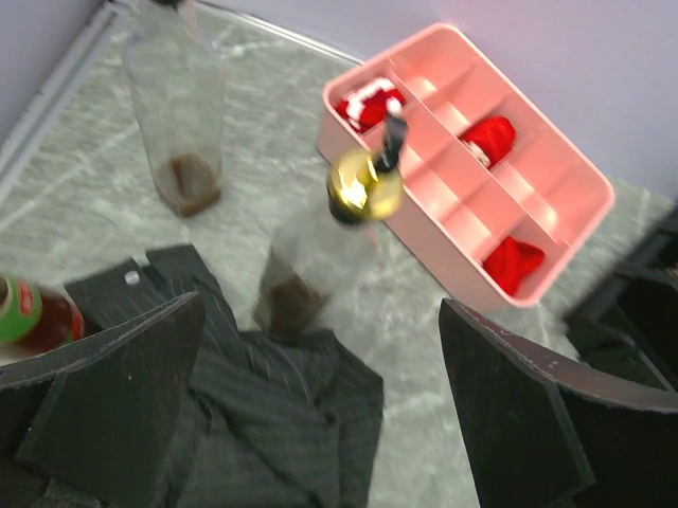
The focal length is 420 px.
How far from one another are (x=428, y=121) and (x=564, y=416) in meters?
0.464

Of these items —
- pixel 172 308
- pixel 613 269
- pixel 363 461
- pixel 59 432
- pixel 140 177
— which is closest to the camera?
pixel 59 432

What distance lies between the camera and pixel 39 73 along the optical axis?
45.5 centimetres

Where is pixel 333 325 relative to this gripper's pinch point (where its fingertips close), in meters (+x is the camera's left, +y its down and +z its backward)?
(-0.001, 0.053, -0.280)

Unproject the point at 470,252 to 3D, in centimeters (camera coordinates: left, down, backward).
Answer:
(-16.1, -0.5, -50.1)

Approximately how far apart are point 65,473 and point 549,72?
62.3cm

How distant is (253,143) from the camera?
481 millimetres

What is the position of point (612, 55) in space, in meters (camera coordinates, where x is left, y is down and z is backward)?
(-0.330, -0.241, -0.491)

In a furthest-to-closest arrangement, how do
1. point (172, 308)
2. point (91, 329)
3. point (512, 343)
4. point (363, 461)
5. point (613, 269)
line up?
point (613, 269) → point (363, 461) → point (91, 329) → point (172, 308) → point (512, 343)

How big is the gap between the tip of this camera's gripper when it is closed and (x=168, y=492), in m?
0.186

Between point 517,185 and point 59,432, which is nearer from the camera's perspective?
point 59,432

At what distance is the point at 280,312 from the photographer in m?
0.326

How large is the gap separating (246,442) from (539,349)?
0.777 feet

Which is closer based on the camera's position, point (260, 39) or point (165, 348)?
point (165, 348)

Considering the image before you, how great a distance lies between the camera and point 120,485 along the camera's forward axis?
9.4 cm

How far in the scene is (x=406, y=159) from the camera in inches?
20.67

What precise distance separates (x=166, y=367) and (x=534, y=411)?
95mm

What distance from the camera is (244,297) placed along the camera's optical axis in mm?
415

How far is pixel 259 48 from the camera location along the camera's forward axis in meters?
0.533

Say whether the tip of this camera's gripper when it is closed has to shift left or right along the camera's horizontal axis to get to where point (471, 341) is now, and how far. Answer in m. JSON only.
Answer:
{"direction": "right", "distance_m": 0.043}

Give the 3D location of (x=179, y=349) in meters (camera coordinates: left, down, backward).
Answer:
(0.048, 0.028, -0.126)

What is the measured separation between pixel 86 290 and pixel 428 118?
39.6cm

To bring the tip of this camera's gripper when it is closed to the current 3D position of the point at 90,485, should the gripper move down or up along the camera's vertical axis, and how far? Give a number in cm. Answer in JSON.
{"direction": "down", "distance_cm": 2.8}

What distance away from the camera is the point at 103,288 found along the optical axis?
358mm

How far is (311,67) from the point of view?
54.6 centimetres

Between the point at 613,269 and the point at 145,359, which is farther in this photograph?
the point at 613,269

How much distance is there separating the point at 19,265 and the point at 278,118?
308 millimetres
